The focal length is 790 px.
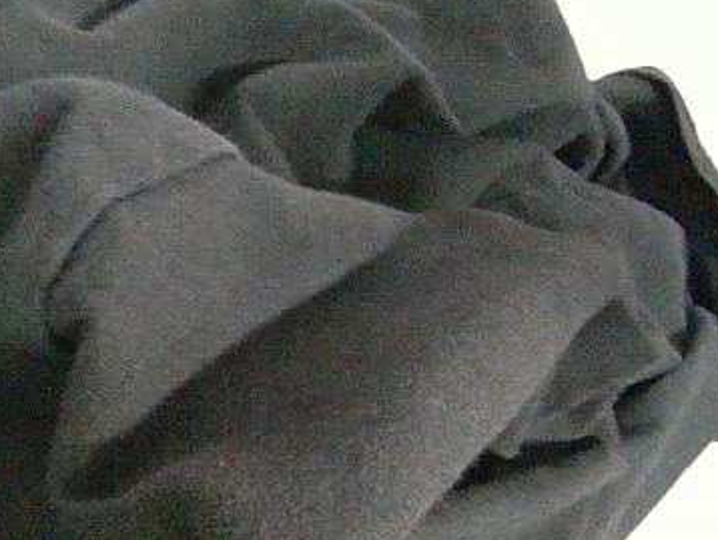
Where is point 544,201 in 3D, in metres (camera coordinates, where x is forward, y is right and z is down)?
(0.298, 0.065, -0.024)

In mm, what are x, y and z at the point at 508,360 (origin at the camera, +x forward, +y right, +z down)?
(100, 18, 11)

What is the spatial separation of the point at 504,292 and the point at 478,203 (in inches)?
6.94

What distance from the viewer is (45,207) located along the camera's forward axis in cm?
9.4

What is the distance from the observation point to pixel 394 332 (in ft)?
0.330

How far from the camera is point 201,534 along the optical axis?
0.256 feet

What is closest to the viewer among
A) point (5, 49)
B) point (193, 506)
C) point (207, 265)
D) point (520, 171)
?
point (193, 506)

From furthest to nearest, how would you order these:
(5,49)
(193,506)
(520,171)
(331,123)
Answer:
(520,171), (331,123), (5,49), (193,506)

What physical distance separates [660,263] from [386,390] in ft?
0.909

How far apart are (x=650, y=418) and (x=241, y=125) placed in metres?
0.191

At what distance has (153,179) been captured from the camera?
0.100 m

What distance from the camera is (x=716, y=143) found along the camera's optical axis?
1.853 feet

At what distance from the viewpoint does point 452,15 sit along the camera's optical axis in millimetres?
276

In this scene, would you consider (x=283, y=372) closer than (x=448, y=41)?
Yes

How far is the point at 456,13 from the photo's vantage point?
27.6 cm

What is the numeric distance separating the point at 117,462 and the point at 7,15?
98 millimetres

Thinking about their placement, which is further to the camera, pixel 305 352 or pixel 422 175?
pixel 422 175

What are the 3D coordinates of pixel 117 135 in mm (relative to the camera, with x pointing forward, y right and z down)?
(100, -31, -17)

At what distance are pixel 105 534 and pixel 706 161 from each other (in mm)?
380

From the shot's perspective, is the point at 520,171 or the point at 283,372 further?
the point at 520,171

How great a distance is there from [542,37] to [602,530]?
16.6 cm

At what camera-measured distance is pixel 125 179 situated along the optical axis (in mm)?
98

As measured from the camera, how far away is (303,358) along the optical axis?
0.097 m
